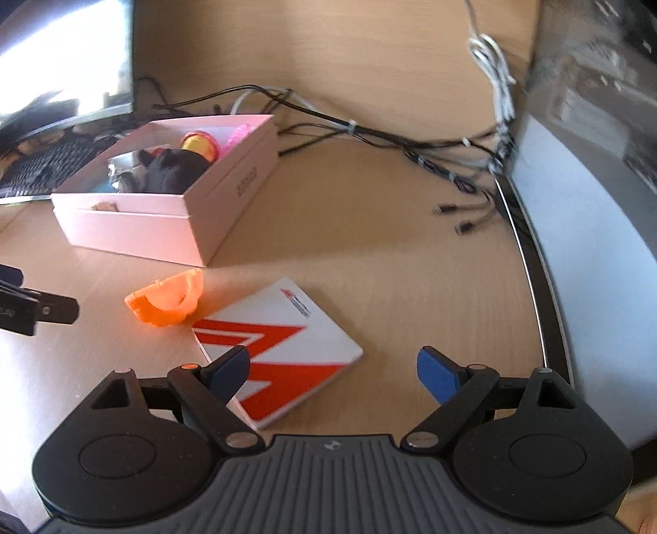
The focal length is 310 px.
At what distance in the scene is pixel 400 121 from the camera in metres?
0.39

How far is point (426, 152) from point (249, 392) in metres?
0.37

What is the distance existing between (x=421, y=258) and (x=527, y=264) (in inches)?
3.73

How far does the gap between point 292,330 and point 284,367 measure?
0.03 m

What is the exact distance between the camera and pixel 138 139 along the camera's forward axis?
0.32 metres

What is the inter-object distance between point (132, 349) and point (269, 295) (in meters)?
0.11

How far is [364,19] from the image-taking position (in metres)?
0.30

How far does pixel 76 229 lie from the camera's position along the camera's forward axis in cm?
23.0

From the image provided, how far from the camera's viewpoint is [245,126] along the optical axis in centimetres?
30.2

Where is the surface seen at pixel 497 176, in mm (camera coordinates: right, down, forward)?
(208, -129, 336)

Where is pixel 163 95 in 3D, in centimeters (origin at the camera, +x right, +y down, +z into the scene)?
(-32.1, -34.3, 43.5)

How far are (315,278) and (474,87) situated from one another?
334 mm

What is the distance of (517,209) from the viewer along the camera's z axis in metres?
0.27

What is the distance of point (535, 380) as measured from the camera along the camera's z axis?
7.4 centimetres

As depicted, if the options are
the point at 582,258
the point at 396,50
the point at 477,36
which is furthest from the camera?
the point at 396,50

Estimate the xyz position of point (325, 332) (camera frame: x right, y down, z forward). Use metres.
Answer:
(-0.006, 0.035, 0.193)

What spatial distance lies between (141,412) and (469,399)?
0.08 metres

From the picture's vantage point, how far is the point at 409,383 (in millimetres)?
177

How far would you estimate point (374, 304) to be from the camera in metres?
0.22

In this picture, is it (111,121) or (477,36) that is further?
(111,121)

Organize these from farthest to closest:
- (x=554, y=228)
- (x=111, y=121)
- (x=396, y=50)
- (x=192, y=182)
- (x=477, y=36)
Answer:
(x=111, y=121), (x=396, y=50), (x=477, y=36), (x=192, y=182), (x=554, y=228)

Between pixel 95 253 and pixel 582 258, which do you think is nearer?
pixel 582 258

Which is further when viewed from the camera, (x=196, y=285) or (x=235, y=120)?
(x=235, y=120)
